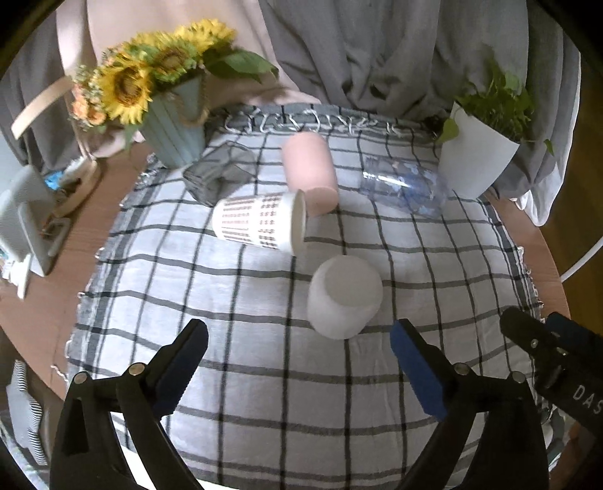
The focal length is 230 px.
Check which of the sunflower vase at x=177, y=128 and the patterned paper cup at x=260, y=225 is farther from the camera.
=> the sunflower vase
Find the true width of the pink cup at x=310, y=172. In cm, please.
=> about 6.4 cm
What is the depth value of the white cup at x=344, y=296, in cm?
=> about 17.7 cm
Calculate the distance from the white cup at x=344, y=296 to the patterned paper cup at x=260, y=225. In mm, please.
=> about 108 mm
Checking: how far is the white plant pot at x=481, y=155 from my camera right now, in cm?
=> about 26.0 cm
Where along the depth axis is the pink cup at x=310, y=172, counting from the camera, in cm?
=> about 26.8 cm
